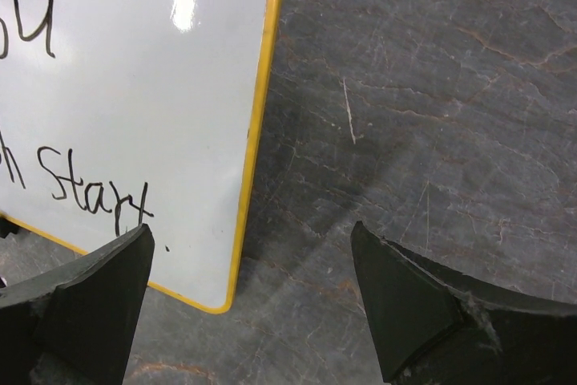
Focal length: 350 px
<question>Which side of the fingers is the whiteboard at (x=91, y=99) on, and how far over? Tell me briefly.</question>
<answer>Roughly 11.1 cm left.</answer>
<question>how far is the whiteboard in front of gripper along the direction its pointing
Tell me briefly.</question>
<answer>About 11.8 cm.</answer>
